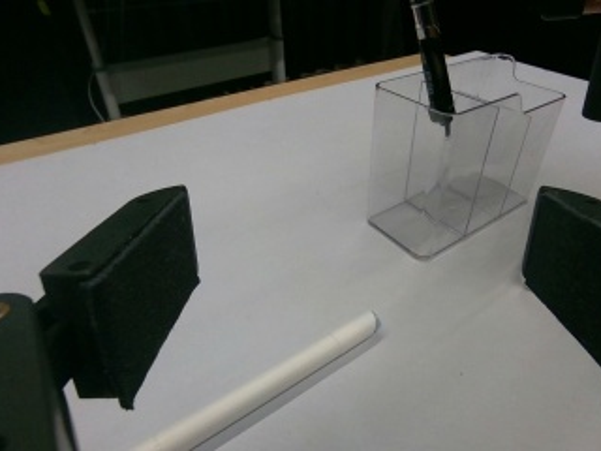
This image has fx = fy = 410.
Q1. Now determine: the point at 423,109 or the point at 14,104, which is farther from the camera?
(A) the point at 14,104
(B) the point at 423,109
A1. (A)

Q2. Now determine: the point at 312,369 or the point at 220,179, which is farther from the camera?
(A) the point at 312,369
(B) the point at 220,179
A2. (B)

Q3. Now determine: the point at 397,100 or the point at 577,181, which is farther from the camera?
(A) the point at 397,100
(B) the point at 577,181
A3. (B)

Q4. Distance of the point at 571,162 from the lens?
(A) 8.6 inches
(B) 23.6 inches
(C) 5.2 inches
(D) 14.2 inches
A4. (D)

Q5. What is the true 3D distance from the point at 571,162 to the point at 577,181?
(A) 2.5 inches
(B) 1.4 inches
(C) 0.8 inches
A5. (B)

